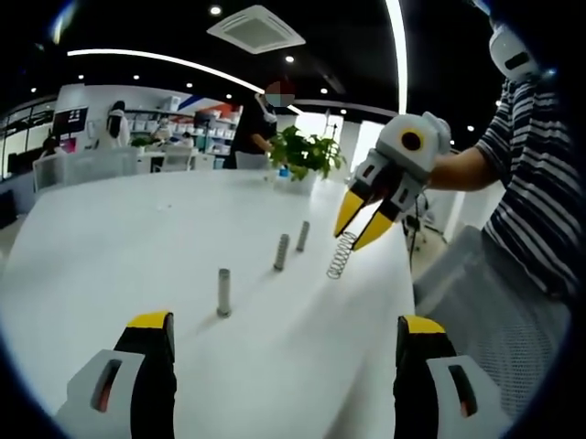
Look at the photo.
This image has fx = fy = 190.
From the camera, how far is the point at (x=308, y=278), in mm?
About 288 millimetres.
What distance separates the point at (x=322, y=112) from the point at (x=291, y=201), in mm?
About 5126 millimetres.
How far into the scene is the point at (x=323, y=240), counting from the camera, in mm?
About 440 millimetres.
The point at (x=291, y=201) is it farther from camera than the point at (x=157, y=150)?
No.
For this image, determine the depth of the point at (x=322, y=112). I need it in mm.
About 4704 millimetres.
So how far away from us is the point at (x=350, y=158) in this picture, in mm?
About 4556 millimetres.
